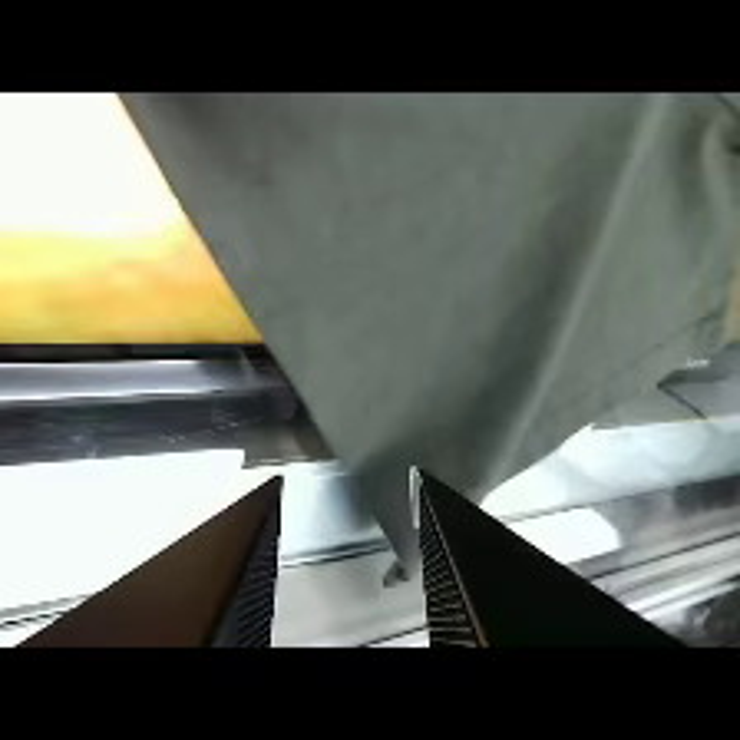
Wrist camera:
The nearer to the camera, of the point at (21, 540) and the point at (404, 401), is the point at (21, 540).
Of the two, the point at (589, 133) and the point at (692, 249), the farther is the point at (692, 249).
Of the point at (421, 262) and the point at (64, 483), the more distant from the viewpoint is the point at (421, 262).
